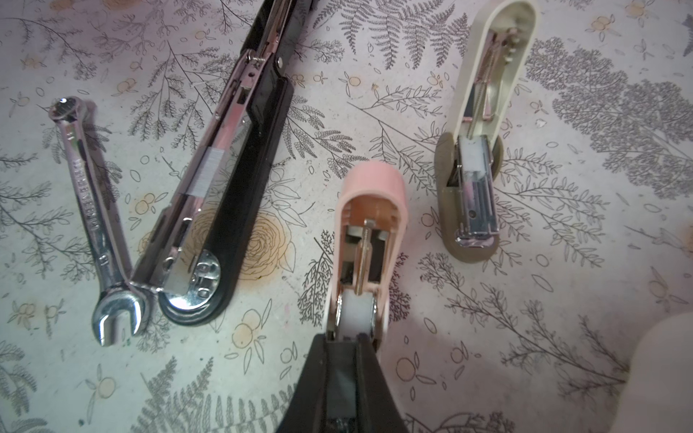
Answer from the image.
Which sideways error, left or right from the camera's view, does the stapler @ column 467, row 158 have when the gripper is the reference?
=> Right.
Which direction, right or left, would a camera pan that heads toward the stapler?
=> Right.
